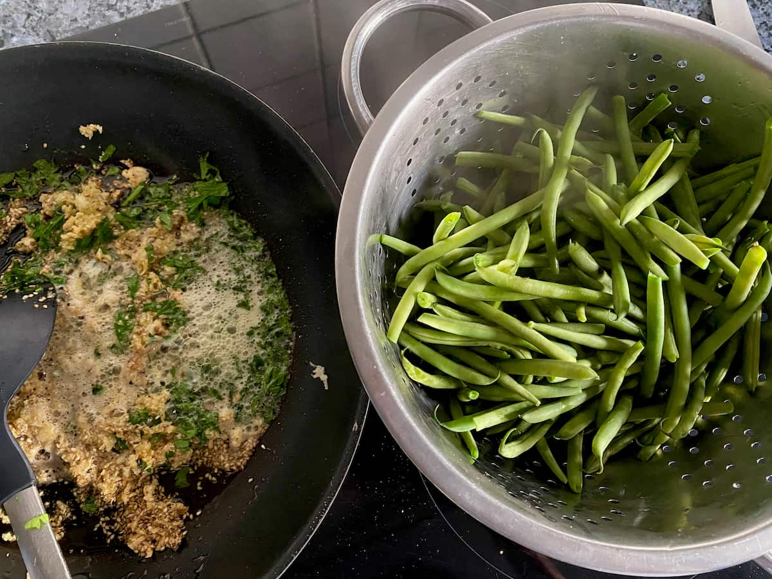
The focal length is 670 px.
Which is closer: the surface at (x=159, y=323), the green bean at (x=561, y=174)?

The green bean at (x=561, y=174).

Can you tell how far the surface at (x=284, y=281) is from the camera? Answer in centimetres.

49.3 cm.

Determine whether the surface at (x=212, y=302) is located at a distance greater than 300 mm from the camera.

Yes.

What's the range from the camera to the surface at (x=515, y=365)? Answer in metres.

0.356 m.

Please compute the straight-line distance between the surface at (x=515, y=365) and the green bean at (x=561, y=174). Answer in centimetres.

10.7 cm.

